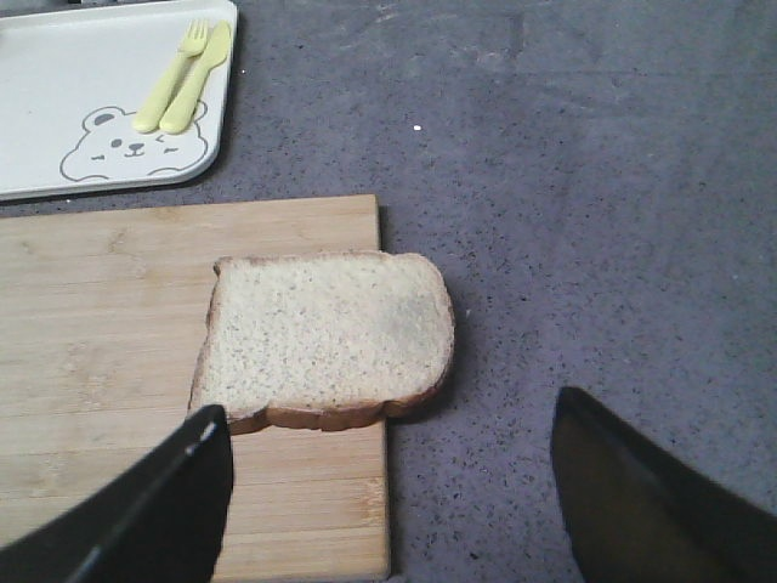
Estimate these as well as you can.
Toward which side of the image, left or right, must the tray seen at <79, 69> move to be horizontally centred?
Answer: right
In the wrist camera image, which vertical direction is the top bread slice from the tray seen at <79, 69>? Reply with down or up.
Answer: down
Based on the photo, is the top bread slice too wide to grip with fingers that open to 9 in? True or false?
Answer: false
